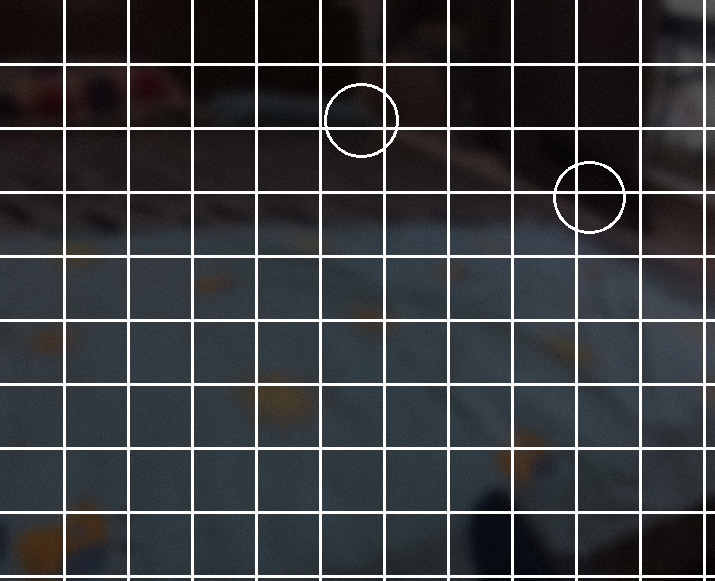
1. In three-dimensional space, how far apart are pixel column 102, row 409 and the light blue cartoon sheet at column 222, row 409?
about 8.1 centimetres
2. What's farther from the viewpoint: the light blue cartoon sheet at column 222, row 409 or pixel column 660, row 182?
pixel column 660, row 182
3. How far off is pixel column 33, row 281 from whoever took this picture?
about 51.7 centimetres
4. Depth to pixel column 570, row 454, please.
about 37.7 centimetres
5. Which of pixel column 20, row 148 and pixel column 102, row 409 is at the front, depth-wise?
pixel column 102, row 409
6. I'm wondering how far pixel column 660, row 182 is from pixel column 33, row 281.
about 142.2 centimetres
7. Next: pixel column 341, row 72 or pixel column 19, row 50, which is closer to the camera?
pixel column 19, row 50
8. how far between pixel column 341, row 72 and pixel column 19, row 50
about 120.0 centimetres
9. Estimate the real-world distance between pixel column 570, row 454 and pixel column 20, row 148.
about 138.8 centimetres
